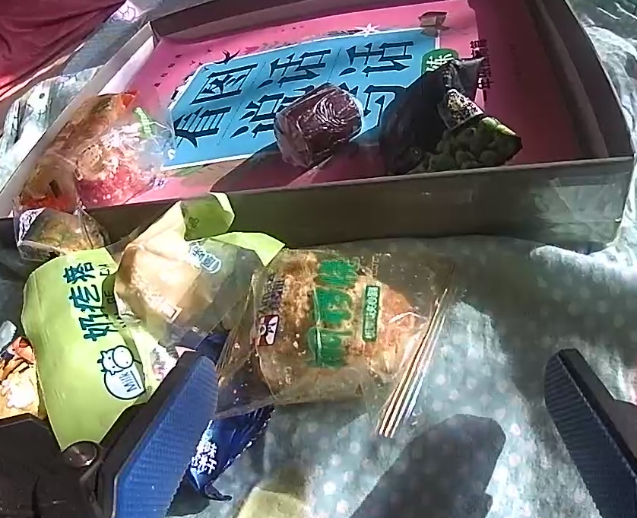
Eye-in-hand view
Compare the depth of the spot at (230, 122) and the spot at (608, 332). Which is farther? spot at (230, 122)
Answer this for the image: the spot at (299, 84) closer to the camera than the spot at (411, 185)? True or false? False.
Identify whichever of the spot at (208, 411) and the spot at (54, 13) lies farther from the camera. spot at (54, 13)
In terms of depth, which comes first from the camera: the blue wrapper at (219, 446) or the spot at (1, 87)? blue wrapper at (219, 446)
Quick check: how far is the blue wrapper at (219, 446) from the spot at (230, 122), in metres? Round it. 0.17
